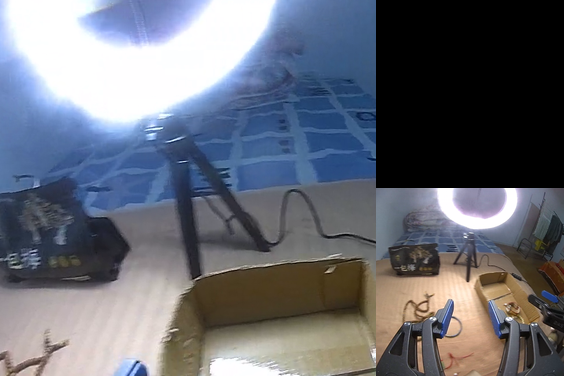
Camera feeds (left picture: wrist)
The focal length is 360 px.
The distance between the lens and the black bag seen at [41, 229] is 44.6 cm.
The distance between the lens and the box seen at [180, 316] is 28.0 cm.
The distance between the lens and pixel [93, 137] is 123.9 cm.
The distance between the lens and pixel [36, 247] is 45.7 cm.
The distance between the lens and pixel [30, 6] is 32.0 cm.
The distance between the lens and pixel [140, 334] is 34.9 cm.
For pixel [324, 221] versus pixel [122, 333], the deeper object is pixel [324, 221].
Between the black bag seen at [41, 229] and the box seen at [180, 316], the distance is 25.7 cm.
